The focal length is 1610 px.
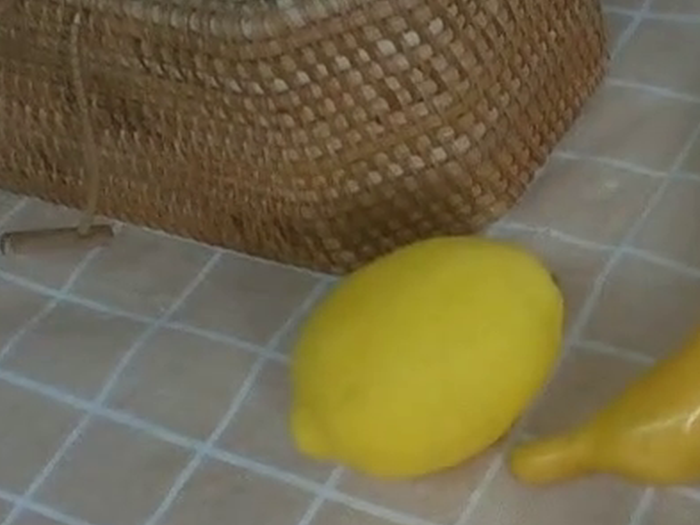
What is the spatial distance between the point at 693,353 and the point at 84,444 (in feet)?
0.702

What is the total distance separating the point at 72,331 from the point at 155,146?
0.265ft

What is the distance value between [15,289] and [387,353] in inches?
8.08

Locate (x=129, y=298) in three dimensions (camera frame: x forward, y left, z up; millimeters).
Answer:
(602, 82, -13)

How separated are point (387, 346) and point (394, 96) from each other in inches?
3.17

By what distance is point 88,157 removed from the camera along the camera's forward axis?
0.603 metres

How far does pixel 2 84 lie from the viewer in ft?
1.954

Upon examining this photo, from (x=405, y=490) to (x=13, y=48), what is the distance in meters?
0.208

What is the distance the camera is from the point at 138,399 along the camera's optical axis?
566mm

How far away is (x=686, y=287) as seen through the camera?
0.530 metres

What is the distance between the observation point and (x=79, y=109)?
1.890 ft

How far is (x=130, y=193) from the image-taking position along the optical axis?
0.607 metres

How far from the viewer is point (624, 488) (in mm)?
484

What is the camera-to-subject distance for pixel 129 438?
55.5 centimetres

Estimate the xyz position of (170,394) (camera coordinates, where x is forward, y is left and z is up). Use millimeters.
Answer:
(563, 62, -46)

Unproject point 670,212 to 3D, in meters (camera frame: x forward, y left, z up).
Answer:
(0.556, -0.111, 0.017)

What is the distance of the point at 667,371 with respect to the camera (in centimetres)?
47.2

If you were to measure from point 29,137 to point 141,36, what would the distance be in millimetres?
120
